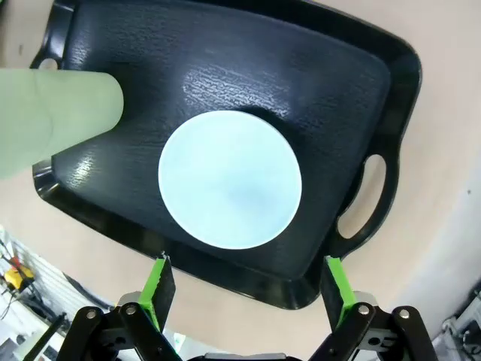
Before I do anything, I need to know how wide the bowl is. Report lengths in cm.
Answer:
roughly 11.3 centimetres
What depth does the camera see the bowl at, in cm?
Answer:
roughly 20.5 centimetres
